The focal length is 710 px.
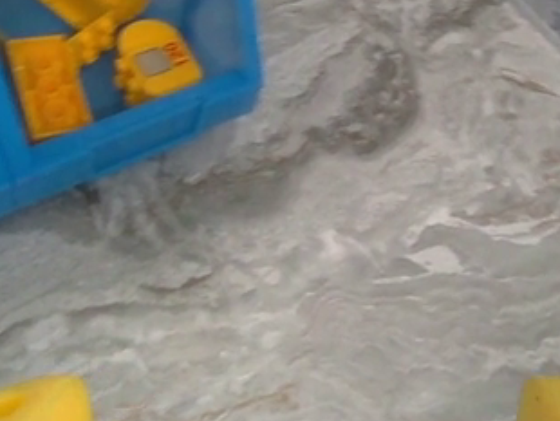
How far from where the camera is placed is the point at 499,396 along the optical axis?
416 mm

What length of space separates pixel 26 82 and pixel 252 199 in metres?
0.148

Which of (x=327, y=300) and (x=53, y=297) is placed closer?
(x=53, y=297)

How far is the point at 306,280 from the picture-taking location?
422 millimetres

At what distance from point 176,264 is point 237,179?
0.227 ft

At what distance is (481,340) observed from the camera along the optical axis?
0.430 metres

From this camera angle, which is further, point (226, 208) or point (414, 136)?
point (414, 136)

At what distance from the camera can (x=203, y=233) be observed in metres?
0.421

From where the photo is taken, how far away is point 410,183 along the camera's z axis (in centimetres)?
47.2

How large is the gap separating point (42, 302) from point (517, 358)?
275 mm

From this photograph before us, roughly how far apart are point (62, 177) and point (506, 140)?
313 mm

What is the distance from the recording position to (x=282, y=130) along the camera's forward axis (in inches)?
18.47

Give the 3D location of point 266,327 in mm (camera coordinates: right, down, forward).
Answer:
(-7, 65, 403)

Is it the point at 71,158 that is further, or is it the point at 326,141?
the point at 326,141

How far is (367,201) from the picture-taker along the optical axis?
458 mm

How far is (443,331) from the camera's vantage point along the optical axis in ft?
1.401

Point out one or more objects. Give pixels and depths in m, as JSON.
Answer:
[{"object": "marbled table", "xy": [430, 221], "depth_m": 0.463}]

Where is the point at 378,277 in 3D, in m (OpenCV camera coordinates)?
(0.060, 0.040, 0.434)
